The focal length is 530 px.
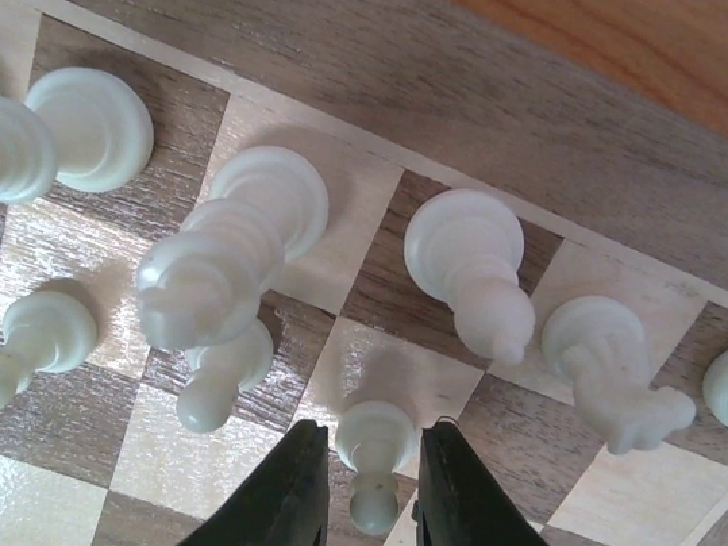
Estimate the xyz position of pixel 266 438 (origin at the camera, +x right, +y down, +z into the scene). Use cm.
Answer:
(-2.0, 3.4, 11.0)

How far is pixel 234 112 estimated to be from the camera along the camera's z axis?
3.38 inches

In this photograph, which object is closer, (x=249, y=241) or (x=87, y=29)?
(x=249, y=241)

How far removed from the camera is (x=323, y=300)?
0.098 metres

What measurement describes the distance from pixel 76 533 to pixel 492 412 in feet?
0.321

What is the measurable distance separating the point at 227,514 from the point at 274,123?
5.8 centimetres

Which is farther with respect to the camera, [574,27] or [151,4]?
[574,27]

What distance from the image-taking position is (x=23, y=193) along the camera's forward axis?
0.064 metres

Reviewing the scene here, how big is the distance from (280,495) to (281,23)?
0.221 feet

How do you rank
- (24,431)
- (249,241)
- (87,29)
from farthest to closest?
1. (24,431)
2. (87,29)
3. (249,241)

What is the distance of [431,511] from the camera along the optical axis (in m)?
0.076

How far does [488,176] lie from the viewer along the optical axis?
8.8 centimetres

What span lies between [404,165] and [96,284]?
60 millimetres

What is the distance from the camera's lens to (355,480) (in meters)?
0.095

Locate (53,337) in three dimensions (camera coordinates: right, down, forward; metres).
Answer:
(-0.054, 0.011, 0.093)

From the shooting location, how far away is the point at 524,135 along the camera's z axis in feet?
0.280

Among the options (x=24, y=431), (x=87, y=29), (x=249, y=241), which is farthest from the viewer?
(x=24, y=431)

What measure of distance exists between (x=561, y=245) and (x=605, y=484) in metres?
0.056

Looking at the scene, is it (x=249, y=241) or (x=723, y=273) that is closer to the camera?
(x=249, y=241)

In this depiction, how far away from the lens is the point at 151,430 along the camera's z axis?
0.110 metres

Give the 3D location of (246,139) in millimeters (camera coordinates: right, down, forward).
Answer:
(-19, -22, 87)

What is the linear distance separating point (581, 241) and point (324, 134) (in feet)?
0.158

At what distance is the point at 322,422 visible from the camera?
0.108 metres
